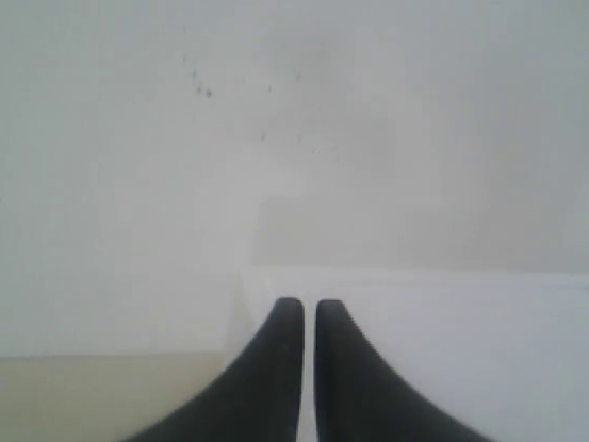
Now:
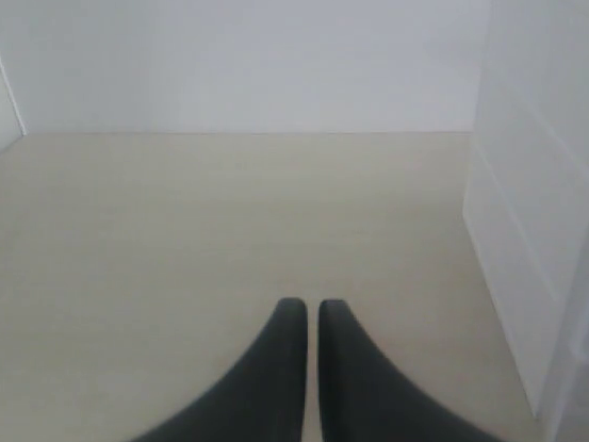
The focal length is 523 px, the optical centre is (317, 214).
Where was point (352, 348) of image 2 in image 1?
on the gripper
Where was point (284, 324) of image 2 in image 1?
on the gripper
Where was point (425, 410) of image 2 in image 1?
on the gripper
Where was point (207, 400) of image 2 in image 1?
on the gripper
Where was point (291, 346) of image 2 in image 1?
on the gripper
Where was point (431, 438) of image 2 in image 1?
on the gripper
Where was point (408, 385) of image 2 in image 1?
on the gripper
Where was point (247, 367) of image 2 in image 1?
on the gripper
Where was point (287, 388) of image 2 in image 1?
on the gripper
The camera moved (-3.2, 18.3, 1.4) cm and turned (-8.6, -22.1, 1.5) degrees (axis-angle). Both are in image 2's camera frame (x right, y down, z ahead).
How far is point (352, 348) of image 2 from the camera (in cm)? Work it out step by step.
Match in image 1: it moves with the camera, so can't triangulate
Depth by eye ≈ 9.2 cm
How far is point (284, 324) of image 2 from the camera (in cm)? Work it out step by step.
Match in image 1: it moves with the camera, so can't triangulate
Depth by eye ≈ 10.4 cm
